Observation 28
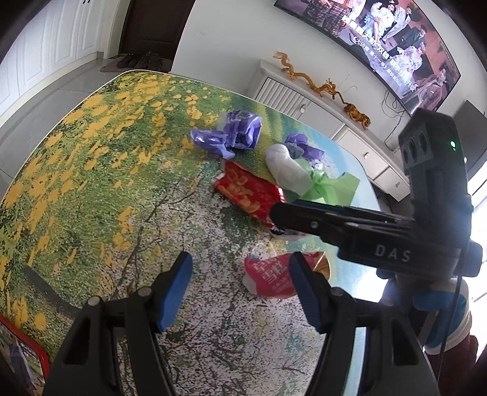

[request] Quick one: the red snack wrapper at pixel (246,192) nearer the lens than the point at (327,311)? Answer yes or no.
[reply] No.
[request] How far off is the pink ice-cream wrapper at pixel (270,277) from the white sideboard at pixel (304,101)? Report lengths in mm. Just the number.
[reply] 1079
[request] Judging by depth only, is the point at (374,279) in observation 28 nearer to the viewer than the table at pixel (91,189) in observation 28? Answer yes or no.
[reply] No.
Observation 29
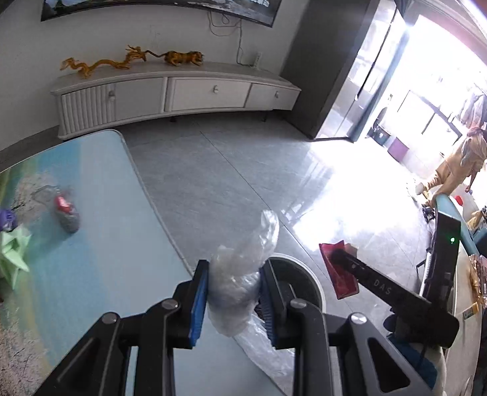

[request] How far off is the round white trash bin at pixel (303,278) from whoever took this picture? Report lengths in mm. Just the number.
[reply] 483
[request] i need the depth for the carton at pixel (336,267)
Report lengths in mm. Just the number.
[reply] 211
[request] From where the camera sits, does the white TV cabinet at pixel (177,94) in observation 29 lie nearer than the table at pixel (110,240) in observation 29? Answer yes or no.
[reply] No.
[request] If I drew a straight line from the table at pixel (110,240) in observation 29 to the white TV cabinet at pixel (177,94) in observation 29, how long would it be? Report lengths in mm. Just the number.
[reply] 1088
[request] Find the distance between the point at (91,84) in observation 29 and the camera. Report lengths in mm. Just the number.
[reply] 654
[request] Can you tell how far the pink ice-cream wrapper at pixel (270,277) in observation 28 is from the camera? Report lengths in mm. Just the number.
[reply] 129
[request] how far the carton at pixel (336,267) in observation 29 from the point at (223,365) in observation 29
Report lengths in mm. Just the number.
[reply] 164
